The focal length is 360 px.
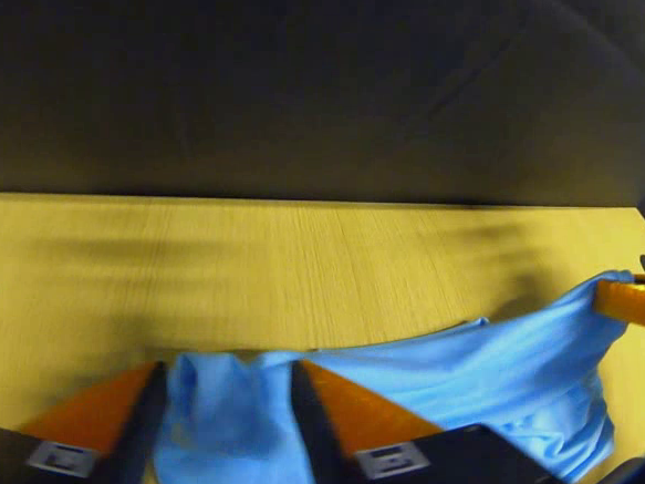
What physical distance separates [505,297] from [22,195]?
1.662ft

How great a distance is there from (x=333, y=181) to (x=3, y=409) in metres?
0.334

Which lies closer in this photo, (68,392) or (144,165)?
(68,392)

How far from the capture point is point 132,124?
190mm

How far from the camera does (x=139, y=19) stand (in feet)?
0.379

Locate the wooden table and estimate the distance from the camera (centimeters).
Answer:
(211, 268), 27.7 centimeters

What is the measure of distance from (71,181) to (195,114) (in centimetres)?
15.5

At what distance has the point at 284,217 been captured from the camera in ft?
1.086

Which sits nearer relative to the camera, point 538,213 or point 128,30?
point 128,30

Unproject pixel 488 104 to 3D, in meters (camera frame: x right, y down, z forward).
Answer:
(0.122, -0.101, 0.213)

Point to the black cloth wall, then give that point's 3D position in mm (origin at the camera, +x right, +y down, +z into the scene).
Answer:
(211, 48), at (-49, -107, 144)

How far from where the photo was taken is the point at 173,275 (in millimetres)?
264

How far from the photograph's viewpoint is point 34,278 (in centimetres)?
22.4

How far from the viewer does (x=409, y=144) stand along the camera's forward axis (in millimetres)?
253

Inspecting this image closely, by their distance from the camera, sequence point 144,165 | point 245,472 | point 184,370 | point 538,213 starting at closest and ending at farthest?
point 245,472 < point 184,370 < point 144,165 < point 538,213

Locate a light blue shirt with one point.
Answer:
(477, 379)

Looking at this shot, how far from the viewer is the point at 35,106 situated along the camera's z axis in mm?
151

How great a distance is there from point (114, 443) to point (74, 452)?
1.3cm

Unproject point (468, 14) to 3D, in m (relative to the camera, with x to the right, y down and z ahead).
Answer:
(0.087, -0.127, 0.139)

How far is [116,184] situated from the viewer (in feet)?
0.869
